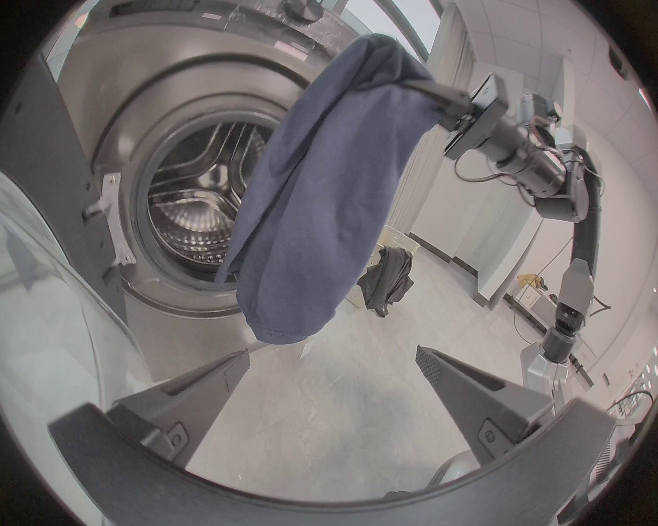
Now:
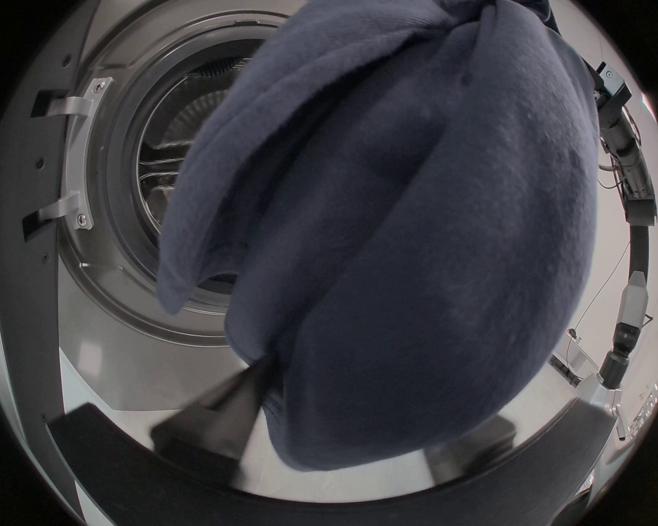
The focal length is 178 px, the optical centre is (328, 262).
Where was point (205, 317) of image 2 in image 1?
[213, 299]
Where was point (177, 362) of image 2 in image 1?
[198, 332]
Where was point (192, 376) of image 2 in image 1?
[208, 341]
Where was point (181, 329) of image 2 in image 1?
[199, 309]
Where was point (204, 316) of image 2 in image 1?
[212, 298]
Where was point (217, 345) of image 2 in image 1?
[223, 316]
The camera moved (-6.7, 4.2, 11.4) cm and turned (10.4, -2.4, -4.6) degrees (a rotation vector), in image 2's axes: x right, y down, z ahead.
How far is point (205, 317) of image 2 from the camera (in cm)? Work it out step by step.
In image 1: (213, 299)
Lens distortion: too large to triangulate
Depth ≈ 18.9 cm
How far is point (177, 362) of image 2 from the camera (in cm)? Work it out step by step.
In image 1: (198, 332)
Lens distortion: too large to triangulate
Depth ≈ 18.6 cm
